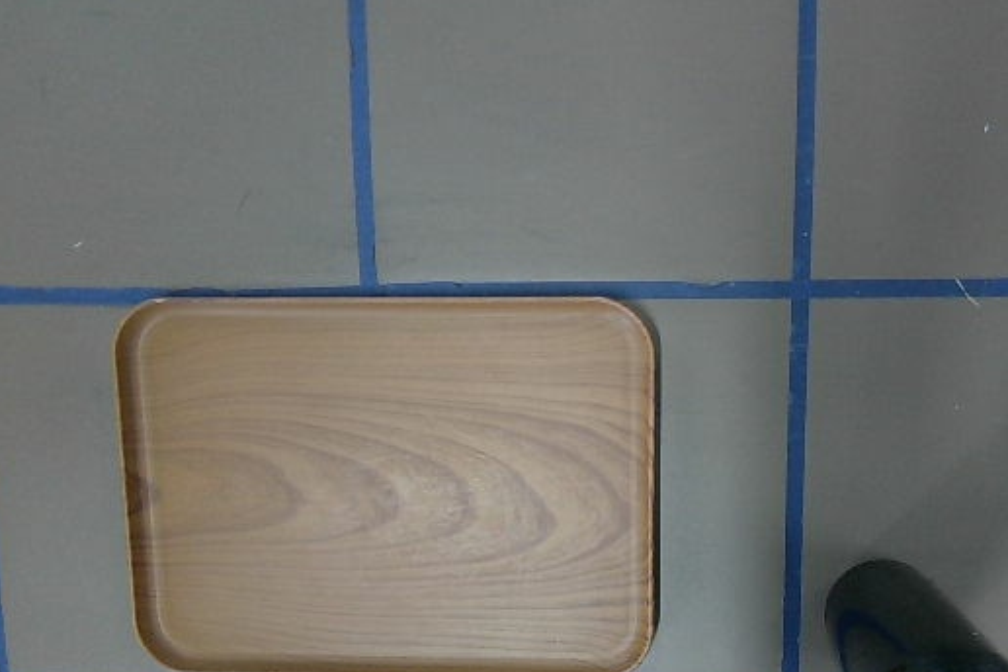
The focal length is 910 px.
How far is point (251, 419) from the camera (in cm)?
52.8
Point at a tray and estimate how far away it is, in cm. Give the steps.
Location: (378, 485)
Edges: (126, 489), (653, 489)
Size in the image = 653 - 126 = 527 px
Physical size ≈ 31.2 cm
Distance from the camera = focal length × physical size / size in the image = 910 × 31.2 / 527 = 53.9 cm
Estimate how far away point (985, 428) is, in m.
0.509
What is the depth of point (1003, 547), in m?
0.518
